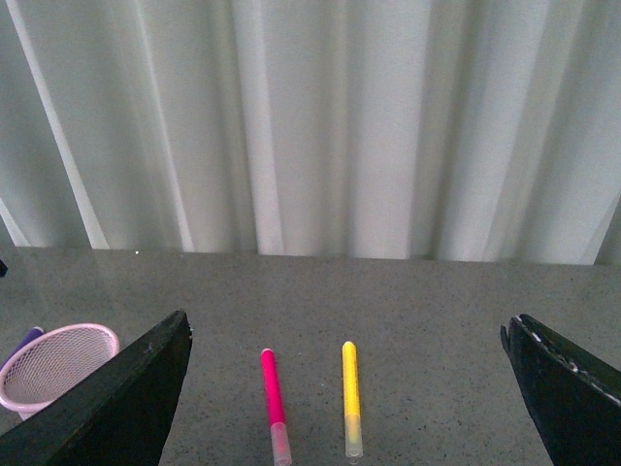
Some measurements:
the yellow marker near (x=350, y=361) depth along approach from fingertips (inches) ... 9.2
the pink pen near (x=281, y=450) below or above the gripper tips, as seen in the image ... below
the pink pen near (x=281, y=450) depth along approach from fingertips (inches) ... 5.1
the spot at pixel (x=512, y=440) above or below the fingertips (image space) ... below
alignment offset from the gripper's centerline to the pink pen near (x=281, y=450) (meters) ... left 0.035, down 0.276
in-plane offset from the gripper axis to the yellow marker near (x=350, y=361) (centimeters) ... right 3.7, down 27.1
